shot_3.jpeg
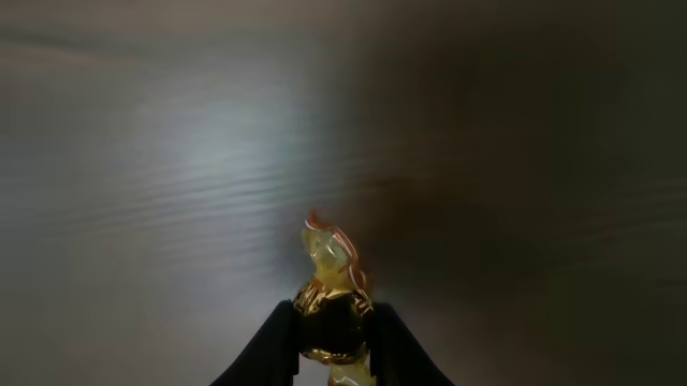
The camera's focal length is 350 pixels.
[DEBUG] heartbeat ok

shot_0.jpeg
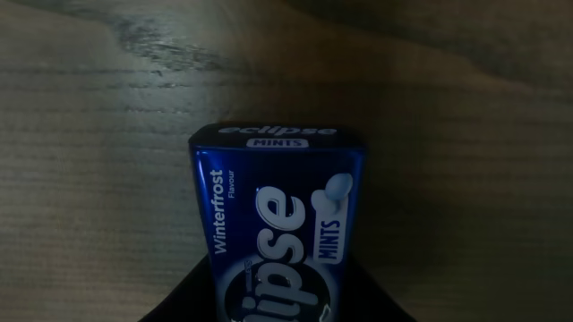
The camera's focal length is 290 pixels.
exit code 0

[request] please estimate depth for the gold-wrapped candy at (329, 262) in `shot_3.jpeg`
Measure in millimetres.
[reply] 84 millimeters
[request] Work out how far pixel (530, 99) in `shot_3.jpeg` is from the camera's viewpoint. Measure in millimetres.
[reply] 137 millimeters
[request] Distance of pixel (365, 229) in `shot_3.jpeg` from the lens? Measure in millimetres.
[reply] 146 millimeters
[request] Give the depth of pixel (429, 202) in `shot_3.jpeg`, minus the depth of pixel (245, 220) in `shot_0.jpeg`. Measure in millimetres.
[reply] 81 millimeters
